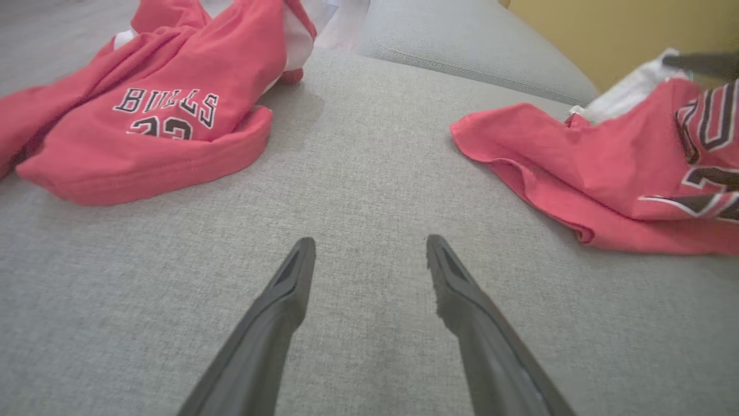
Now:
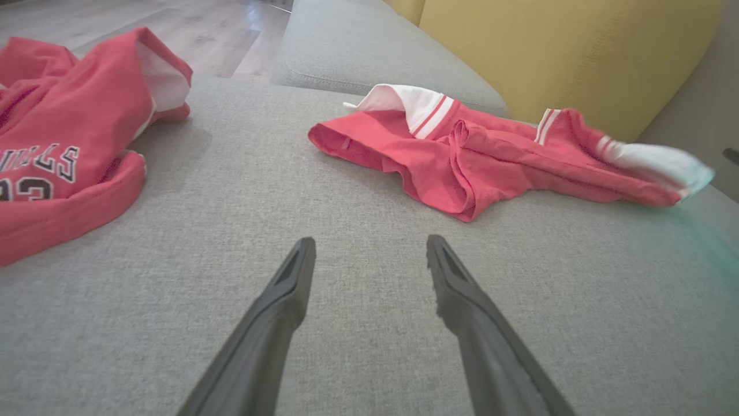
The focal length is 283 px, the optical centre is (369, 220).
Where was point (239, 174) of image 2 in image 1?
[353, 141]
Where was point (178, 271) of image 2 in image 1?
[304, 226]
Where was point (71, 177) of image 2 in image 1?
[210, 123]
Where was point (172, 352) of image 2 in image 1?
hidden
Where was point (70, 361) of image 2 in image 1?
[209, 295]
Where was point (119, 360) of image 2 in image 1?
[253, 301]
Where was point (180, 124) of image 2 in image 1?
[294, 86]
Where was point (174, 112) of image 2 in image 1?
[291, 74]
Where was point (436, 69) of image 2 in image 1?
[532, 55]
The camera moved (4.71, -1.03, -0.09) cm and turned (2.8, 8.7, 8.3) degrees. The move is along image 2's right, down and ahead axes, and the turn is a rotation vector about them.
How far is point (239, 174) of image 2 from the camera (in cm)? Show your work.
In image 1: (353, 141)
Lens distortion: small
With the camera's turn undone = (353, 141) rotated by (-2.8, -8.7, -8.3) degrees = (299, 160)
Shift in x = 299 - 239 = 60 px
Pixels from centre = 299 - 369 = -70 px
Depth = (focal length * move right - pixels from centre * move ahead) / shift = (283 * 4.71 - (-70) * (-0.09)) / 60 = (1332.93 - 6.3) / 60 = 1326.63 / 60 = 22.1 cm
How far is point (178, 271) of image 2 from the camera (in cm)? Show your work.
In image 1: (304, 226)
Lens distortion: small
With the camera's turn undone = (304, 226) rotated by (-2.8, -8.7, -8.3) degrees = (259, 253)
Shift in x = 259 - 178 = 81 px
Pixels from centre = 259 - 369 = -110 px
Depth = (focal length * move right - pixels from centre * move ahead) / shift = (283 * 4.71 - (-110) * (-0.09)) / 81 = (1332.93 - 9.9) / 81 = 1323.03 / 81 = 16.3 cm
